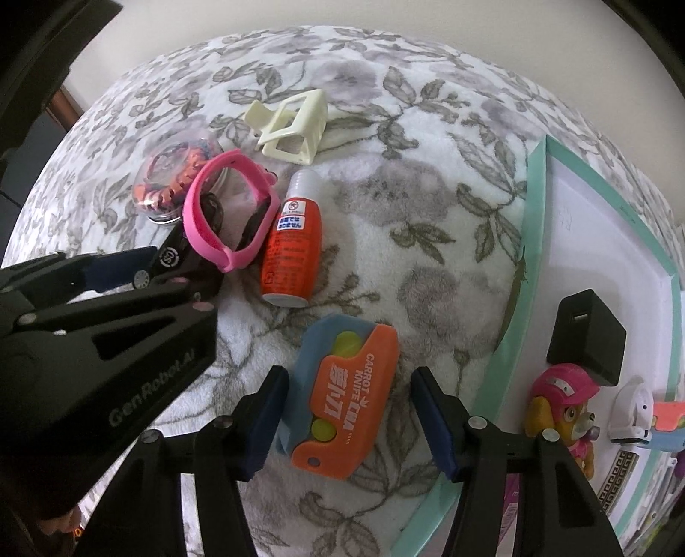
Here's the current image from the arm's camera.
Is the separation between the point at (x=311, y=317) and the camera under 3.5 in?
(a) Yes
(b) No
b
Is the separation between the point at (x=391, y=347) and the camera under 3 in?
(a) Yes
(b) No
b
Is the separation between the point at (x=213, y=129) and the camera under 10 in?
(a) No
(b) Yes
b
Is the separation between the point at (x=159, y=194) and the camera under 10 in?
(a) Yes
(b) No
a
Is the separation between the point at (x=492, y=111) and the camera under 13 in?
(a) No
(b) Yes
b
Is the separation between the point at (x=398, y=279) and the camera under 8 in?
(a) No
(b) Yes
b
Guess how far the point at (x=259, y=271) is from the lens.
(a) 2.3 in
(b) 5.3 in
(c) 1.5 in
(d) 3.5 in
b
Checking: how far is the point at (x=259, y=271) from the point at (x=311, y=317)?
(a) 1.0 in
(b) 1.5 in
b
